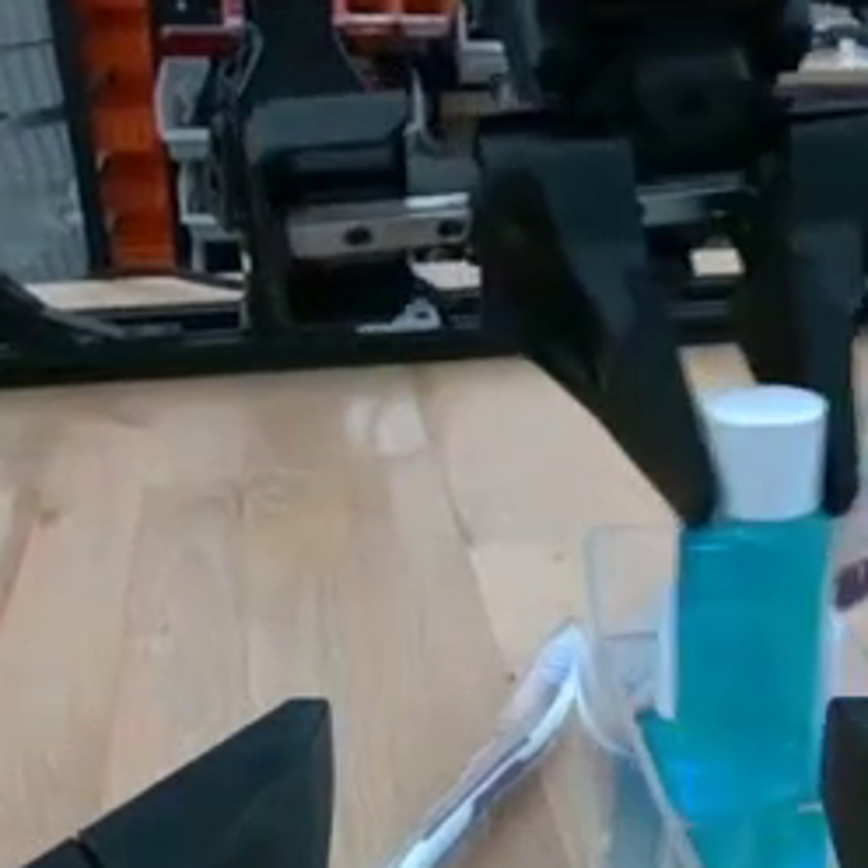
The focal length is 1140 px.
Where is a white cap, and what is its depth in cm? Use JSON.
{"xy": [768, 418], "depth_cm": 20.7}
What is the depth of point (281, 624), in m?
0.439
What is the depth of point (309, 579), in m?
0.469
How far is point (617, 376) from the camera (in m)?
0.223
